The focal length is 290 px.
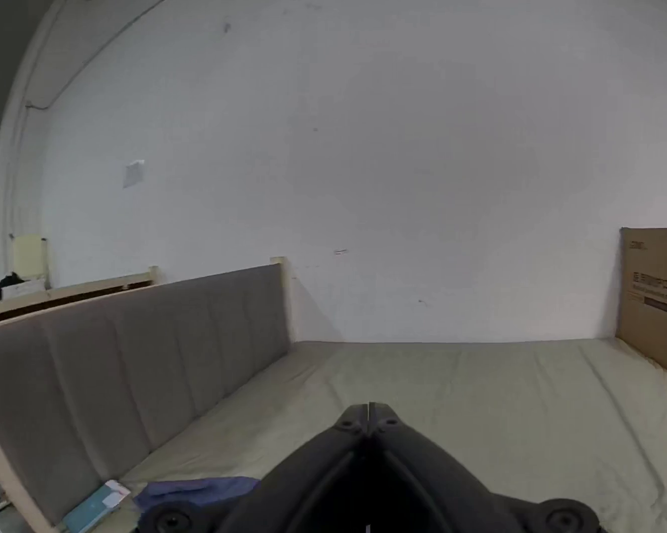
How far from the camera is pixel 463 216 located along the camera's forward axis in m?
1.016

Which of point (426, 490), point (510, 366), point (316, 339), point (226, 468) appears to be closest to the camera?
point (426, 490)

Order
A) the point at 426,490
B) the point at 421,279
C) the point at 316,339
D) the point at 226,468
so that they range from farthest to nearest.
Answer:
the point at 316,339 > the point at 421,279 > the point at 226,468 > the point at 426,490

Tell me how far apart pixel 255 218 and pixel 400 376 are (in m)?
0.912

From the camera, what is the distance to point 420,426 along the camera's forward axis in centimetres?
54.4

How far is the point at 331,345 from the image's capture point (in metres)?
1.157

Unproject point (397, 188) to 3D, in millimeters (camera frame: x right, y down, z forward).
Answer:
(247, -309, 1083)

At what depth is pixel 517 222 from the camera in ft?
3.127

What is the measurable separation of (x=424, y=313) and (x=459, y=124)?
31.02 inches

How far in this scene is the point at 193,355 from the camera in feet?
2.152

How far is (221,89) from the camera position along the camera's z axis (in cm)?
128.8

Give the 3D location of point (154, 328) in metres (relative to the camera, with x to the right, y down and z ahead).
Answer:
(-0.402, 0.128, 0.551)

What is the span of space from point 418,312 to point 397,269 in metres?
0.193

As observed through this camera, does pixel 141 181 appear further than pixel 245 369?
Yes

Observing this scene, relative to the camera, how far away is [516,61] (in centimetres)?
87.5

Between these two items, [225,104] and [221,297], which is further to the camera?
[225,104]

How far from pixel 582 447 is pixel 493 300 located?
71.9 cm

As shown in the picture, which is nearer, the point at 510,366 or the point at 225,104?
the point at 510,366

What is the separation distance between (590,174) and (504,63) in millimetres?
609

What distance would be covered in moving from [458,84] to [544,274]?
0.870 m

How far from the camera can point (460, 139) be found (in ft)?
3.257

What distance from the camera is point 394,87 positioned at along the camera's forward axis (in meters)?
1.048

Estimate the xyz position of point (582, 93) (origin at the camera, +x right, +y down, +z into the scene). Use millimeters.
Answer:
(1067, -819, 788)
